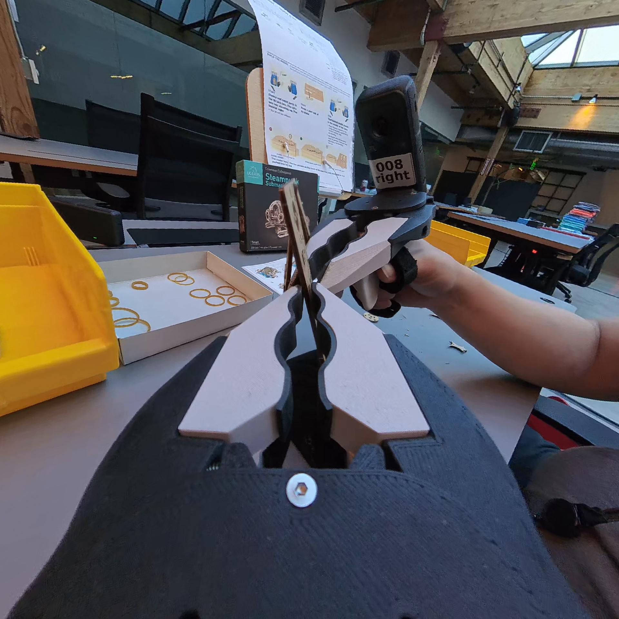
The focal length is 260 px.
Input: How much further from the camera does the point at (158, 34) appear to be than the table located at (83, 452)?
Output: Roughly 2.76 m farther from the camera.
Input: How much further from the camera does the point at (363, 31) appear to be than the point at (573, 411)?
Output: Roughly 3.90 m farther from the camera.
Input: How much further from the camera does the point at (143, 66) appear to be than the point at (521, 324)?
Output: Roughly 2.67 m farther from the camera.
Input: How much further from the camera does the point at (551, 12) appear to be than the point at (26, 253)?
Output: Roughly 2.67 m farther from the camera.
